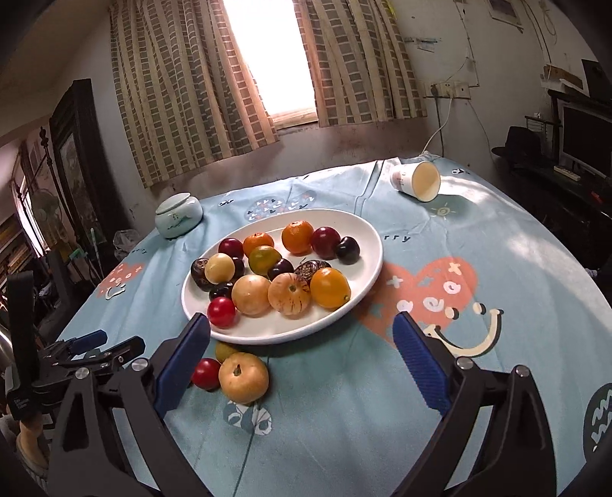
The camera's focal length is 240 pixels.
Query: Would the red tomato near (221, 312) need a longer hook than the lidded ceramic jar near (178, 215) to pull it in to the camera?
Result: no
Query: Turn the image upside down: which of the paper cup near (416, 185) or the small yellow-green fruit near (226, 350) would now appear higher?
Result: the small yellow-green fruit
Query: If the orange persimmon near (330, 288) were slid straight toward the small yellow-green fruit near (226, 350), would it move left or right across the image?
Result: left
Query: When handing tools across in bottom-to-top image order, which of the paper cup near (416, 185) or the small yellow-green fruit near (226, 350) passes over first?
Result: the small yellow-green fruit
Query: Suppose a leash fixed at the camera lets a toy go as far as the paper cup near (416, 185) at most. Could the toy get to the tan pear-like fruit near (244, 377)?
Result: yes
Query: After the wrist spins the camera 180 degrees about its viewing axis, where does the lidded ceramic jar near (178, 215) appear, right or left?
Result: right
